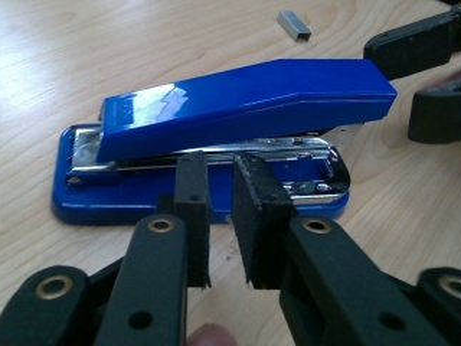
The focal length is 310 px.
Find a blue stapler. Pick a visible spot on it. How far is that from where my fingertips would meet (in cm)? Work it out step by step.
Where the fingertips would meet: at (214, 194), depth ≈ 11.4 cm
Blue stapler: at (245, 108), depth ≈ 10.9 cm
Forward = object depth - fingertip depth = 10.9 - 11.4 = -0.5 cm
Right of the fingertips ≈ 1.1 cm
Down from the fingertips ≈ -3.0 cm
Total distance = sqrt(forward^2 + right^2 + down^2) = sqrt((-0.5)^2 + 1.1^2 + (-3.0)^2) = 3.2 cm
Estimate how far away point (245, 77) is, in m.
0.12
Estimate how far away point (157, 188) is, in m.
0.13
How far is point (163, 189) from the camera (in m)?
0.13
